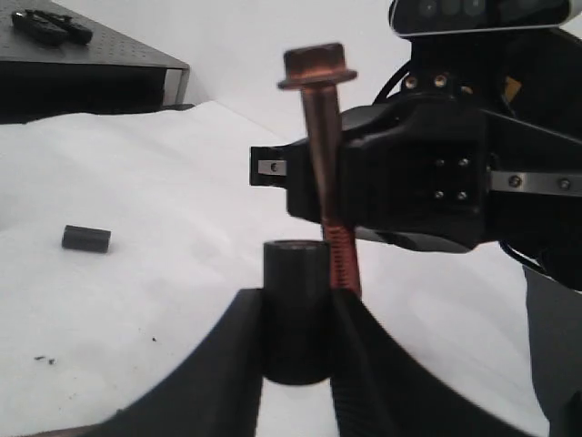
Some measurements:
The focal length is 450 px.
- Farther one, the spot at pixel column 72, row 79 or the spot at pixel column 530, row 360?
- the spot at pixel column 72, row 79
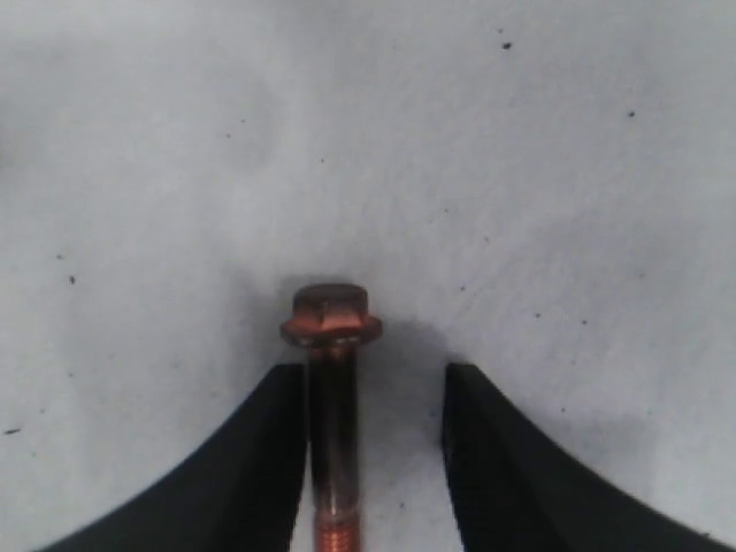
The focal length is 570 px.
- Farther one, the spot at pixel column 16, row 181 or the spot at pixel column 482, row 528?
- the spot at pixel column 16, row 181
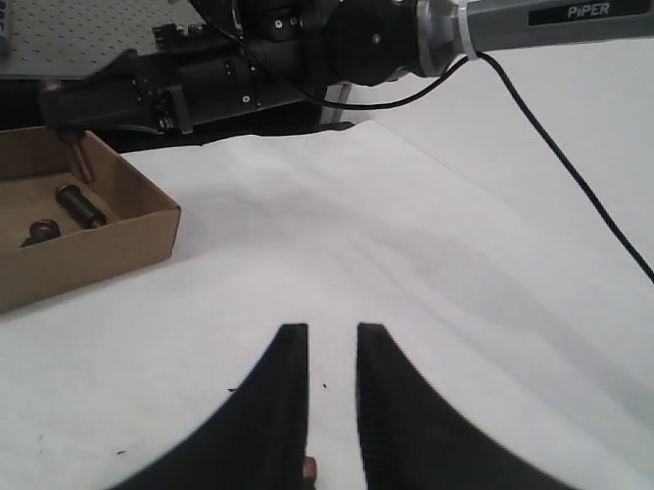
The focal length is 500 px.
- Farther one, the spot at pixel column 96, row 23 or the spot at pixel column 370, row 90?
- the spot at pixel column 370, row 90
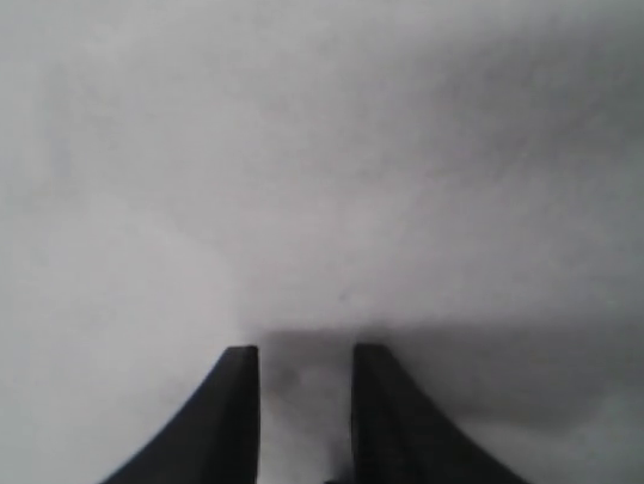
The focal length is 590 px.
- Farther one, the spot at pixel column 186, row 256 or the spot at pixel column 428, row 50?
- the spot at pixel column 186, row 256
